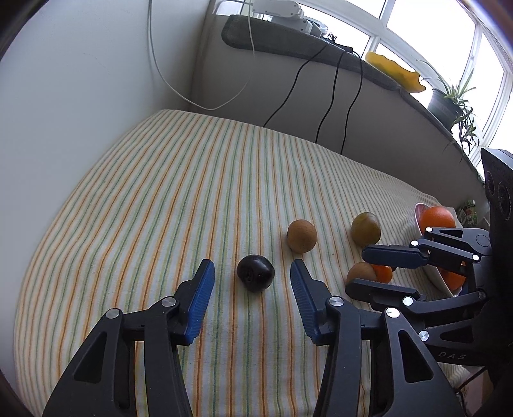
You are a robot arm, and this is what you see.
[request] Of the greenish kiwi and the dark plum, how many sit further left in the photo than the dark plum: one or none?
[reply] None
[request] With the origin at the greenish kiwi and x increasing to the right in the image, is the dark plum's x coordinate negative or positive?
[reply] Negative
